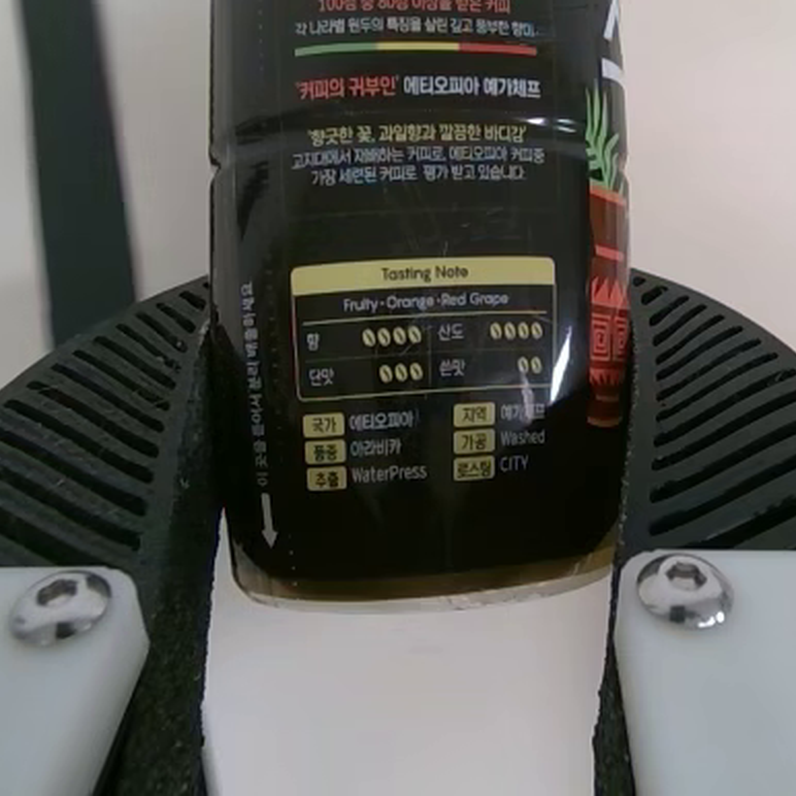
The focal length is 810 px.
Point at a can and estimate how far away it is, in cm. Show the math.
Location: (419, 141)
Edge pixels: (213, 203), (626, 200)
Size in pixels = sqrt((626 - 213)^2 + (203 - 200)^2) = 413 px
Real size: about 5.3 cm
Depth = focal length * real size / size in pixels = 810 * 5.3 / 413 = 10.4 cm
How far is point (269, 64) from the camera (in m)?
0.097
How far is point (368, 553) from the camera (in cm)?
9.4
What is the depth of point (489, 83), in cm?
9.8
